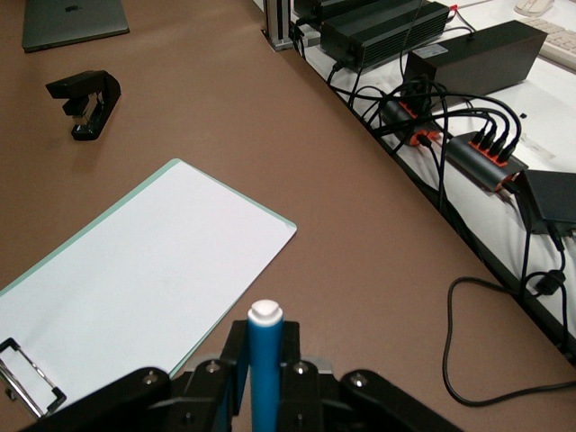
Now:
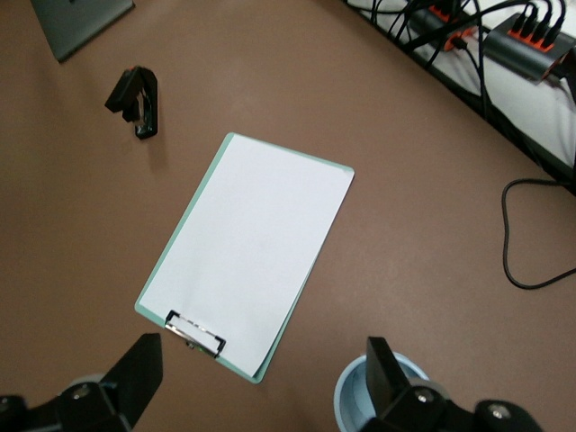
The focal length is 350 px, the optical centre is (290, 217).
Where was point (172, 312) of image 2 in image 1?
[9, 341]
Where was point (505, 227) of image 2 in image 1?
[448, 325]
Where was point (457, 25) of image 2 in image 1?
[422, 121]
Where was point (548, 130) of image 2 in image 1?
[498, 238]
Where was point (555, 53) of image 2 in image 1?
[508, 170]
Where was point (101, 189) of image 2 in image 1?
[0, 175]
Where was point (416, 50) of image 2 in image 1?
[383, 138]
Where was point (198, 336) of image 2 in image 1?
[30, 382]
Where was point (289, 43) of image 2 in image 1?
[265, 100]
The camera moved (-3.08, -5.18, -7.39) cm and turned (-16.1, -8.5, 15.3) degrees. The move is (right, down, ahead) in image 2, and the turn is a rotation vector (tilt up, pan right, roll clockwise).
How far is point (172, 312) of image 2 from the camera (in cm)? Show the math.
Same point in image 1: (9, 341)
Lens distortion: small
Corrected for the turn = (9, 341) rotated by (16.1, 8.5, -15.3) degrees = (125, 284)
Shift in x = 125 - 172 = -47 px
Pixels from centre = 125 - 290 = -165 px
Depth = (focal length * move right - pixels from centre * move ahead) / shift = (350 * (-3.08) - (-165) * (-7.39)) / (-47) = (-1078 - 1219.35) / (-47) = -2297.35 / (-47) = 48.9 cm
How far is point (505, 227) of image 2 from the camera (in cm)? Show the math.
Same point in image 1: (448, 325)
Lens distortion: small
Corrected for the turn = (448, 325) rotated by (16.1, 8.5, -15.3) degrees = (521, 175)
Shift in y = 175 - 227 = -52 px
Pixels from centre = 175 - 217 = -42 px
Depth = (focal length * move down - pixels from centre * move ahead) / shift = (350 * (-5.18) - (-42) * (-7.39)) / (-52) = (-1813 - 310.38) / (-52) = -2123.38 / (-52) = 40.8 cm
